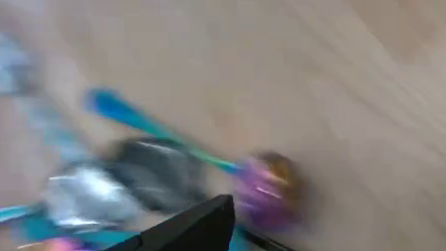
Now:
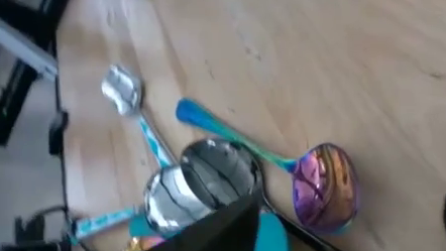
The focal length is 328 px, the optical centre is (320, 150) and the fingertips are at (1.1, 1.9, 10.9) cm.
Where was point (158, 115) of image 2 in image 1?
[58, 100]
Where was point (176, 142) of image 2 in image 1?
[82, 133]
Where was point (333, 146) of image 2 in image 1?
[277, 155]
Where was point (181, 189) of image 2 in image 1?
[96, 186]
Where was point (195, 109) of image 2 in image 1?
[115, 103]
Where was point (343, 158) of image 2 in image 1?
[287, 167]
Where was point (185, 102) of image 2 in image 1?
[102, 94]
